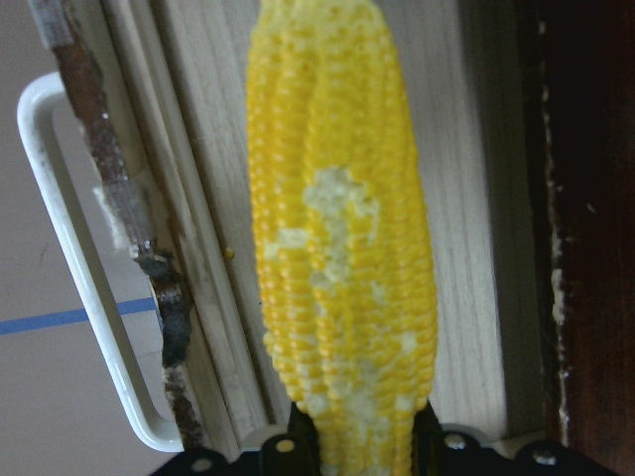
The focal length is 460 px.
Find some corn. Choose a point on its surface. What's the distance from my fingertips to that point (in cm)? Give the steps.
Where the fingertips would meet: at (355, 404), depth ~ 16.0 cm
Corn: at (344, 253), depth ~ 11.3 cm
Forward = object depth - fingertip depth = 11.3 - 16.0 = -4.7 cm
Right of the fingertips ~ -0.6 cm
Down from the fingertips ~ -5.4 cm
Total distance = sqrt(forward**2 + right**2 + down**2) = sqrt((-4.7)**2 + (-0.6)**2 + (-5.4)**2) = 7.2 cm
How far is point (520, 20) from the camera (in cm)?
13.2
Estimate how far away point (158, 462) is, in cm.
38.3
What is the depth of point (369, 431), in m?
0.119
